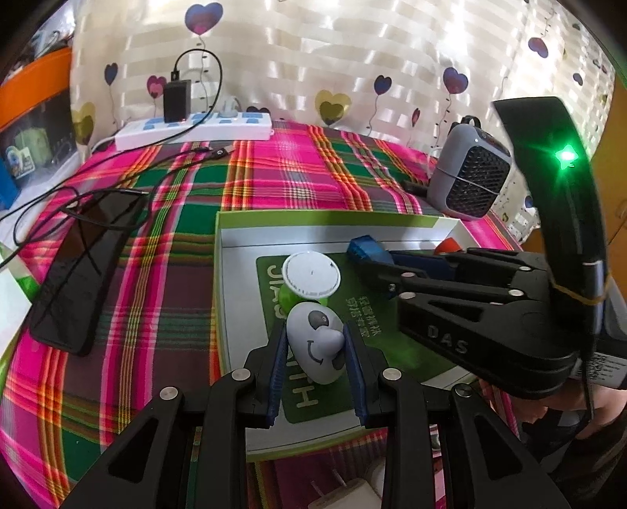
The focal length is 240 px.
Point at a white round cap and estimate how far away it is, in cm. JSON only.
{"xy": [310, 273], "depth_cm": 13.7}
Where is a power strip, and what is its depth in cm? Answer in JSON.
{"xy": [247, 126], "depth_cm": 29.7}
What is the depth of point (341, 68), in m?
0.323
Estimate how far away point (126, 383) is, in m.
0.097
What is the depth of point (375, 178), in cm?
31.4
